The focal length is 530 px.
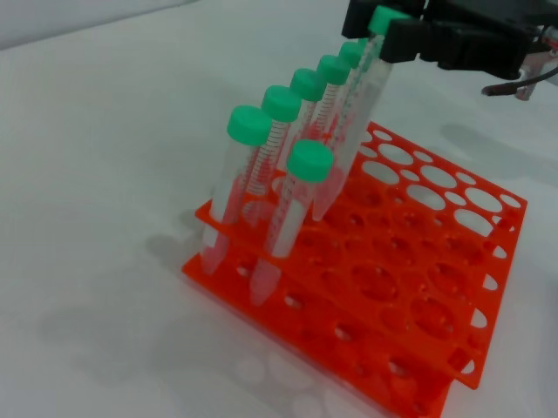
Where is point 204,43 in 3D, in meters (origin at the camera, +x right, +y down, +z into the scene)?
(-0.074, -0.181, 0.576)

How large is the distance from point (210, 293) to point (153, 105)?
206mm

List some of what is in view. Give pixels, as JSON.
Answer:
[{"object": "cap", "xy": [384, 17]}]

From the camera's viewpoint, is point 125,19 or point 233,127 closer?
point 233,127

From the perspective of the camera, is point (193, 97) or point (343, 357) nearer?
point (343, 357)

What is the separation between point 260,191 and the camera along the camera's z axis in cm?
31.4

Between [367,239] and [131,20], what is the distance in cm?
38.5

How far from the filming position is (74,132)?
394 mm

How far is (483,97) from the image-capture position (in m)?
0.70

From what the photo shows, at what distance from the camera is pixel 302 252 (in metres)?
0.30

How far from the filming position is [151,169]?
388mm

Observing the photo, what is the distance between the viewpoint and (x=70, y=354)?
0.861 feet

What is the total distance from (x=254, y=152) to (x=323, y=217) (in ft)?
0.29

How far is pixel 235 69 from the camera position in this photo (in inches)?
21.76

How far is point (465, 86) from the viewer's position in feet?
2.34

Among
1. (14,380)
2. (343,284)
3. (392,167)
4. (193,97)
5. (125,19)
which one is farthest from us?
(125,19)

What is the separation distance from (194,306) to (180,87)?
0.25 meters

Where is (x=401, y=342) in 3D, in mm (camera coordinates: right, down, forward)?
(64, 65, 265)
